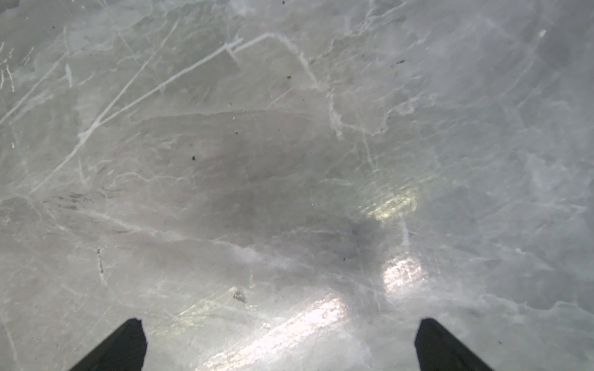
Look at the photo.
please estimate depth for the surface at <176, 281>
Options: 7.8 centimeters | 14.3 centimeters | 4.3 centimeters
14.3 centimeters
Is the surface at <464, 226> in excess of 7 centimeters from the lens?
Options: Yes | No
Yes
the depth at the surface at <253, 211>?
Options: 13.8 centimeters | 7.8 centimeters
13.8 centimeters
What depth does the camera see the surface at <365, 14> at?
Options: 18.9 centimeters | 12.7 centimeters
12.7 centimeters
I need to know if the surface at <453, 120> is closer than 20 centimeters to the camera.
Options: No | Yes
Yes
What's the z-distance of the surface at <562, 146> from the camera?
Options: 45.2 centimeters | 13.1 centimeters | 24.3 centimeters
13.1 centimeters
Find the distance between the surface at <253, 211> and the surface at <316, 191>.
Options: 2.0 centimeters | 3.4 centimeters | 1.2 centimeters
3.4 centimeters
